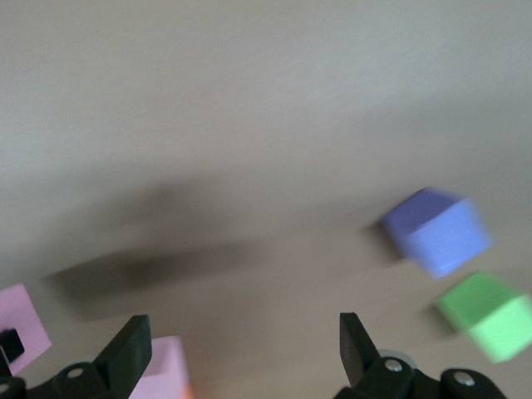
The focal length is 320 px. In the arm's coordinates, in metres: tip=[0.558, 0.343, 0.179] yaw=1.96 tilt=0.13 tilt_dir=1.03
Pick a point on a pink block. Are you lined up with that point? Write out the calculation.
Pink block: pixel (19, 316)
Going straight down, the gripper lands at: (242, 220)
Gap right in the picture ≈ -0.171 m
Gap up in the picture ≈ -0.041 m
Picture right, in the arm's axes = (cos(yaw), sin(yaw)) = (cos(1.96), sin(1.96)) = (-0.379, 0.925)
Picture up, in the arm's axes = (-sin(yaw), cos(yaw)) = (-0.925, -0.379)
Move = gap right * picture right + gap up * picture up = -0.171 * (-0.379, 0.925) + (-0.041) * (-0.925, -0.379) = (0.103, -0.143) m
New position = tip + move = (0.558, 0.343) + (0.103, -0.143) = (0.661, 0.200) m
Length of the move = sqrt(0.103^2 + (-0.143)^2) = 0.176 m
Lined up (within 0.02 m)? 0.176 >= 0.02, so no
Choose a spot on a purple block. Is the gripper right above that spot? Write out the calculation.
Purple block: pixel (436, 229)
Going straight down, the gripper lands at: (242, 220)
Gap right in the picture ≈ 0.180 m
Gap up in the picture ≈ 0.000 m
Picture right, in the arm's axes = (cos(yaw), sin(yaw)) = (cos(1.96), sin(1.96)) = (-0.379, 0.925)
Picture up, in the arm's axes = (-sin(yaw), cos(yaw)) = (-0.925, -0.379)
Move = gap right * picture right + gap up * picture up = 0.180 * (-0.379, 0.925) + 0.000 * (-0.925, -0.379) = (-0.068, 0.167) m
New position = tip + move = (0.558, 0.343) + (-0.068, 0.167) = (0.490, 0.510) m
Length of the move = sqrt((-0.068)^2 + 0.167^2) = 0.180 m
Lined up (within 0.02 m)? 0.180 >= 0.02, so no
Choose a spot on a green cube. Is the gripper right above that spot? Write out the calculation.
Green cube: pixel (485, 307)
Going straight down, the gripper lands at: (242, 220)
Gap right in the picture ≈ 0.253 m
Gap up in the picture ≈ -0.095 m
Picture right, in the arm's axes = (cos(yaw), sin(yaw)) = (cos(1.96), sin(1.96)) = (-0.379, 0.925)
Picture up, in the arm's axes = (-sin(yaw), cos(yaw)) = (-0.925, -0.379)
Move = gap right * picture right + gap up * picture up = 0.253 * (-0.379, 0.925) + (-0.095) * (-0.925, -0.379) = (-0.008, 0.270) m
New position = tip + move = (0.558, 0.343) + (-0.008, 0.270) = (0.550, 0.613) m
Length of the move = sqrt((-0.008)^2 + 0.270^2) = 0.270 m
Lined up (within 0.02 m)? 0.270 >= 0.02, so no
